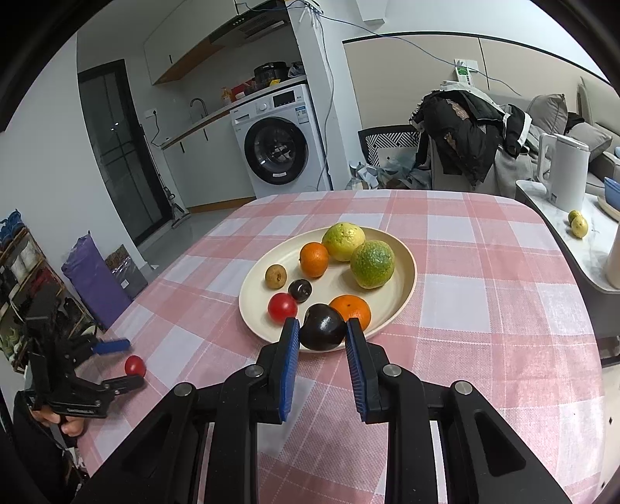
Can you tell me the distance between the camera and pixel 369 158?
171.9cm

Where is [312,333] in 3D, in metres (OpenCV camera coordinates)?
(-0.004, 0.032, 0.114)

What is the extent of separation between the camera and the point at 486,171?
0.820 metres

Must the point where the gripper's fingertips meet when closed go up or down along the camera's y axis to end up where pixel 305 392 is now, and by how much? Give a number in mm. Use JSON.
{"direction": "down", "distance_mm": 68}

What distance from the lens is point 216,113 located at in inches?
55.58

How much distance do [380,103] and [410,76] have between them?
1.105 feet

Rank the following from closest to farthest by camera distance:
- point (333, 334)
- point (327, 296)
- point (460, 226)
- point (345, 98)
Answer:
point (333, 334), point (327, 296), point (460, 226), point (345, 98)

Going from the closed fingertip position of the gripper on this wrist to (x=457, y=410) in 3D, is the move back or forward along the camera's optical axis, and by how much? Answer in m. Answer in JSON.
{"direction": "back", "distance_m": 0.074}

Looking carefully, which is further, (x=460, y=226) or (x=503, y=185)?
(x=503, y=185)

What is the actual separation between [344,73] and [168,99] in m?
1.901

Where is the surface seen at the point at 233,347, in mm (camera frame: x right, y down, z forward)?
(-95, 85, 235)

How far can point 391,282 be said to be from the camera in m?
0.254

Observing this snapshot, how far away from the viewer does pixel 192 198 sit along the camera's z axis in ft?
7.112

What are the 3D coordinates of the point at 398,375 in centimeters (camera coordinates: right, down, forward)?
(2.7, 3.7, 7.4)

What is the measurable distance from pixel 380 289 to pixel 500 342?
0.139 meters

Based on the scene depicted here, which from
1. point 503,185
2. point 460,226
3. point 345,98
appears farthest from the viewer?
point 345,98

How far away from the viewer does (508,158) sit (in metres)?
0.751

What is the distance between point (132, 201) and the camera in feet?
5.750

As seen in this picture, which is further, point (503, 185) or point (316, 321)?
point (503, 185)

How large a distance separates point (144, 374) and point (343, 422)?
24.5 cm

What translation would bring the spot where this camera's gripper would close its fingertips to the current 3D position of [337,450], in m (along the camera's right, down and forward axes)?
(0.011, 0.095, 0.005)

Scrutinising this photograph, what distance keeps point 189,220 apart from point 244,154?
1.193m

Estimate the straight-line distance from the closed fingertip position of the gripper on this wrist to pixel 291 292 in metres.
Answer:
0.127

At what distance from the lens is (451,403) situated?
0.200ft

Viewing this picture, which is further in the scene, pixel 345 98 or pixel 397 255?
pixel 345 98

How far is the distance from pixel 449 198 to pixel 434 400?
1.390 ft

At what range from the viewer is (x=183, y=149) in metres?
1.772
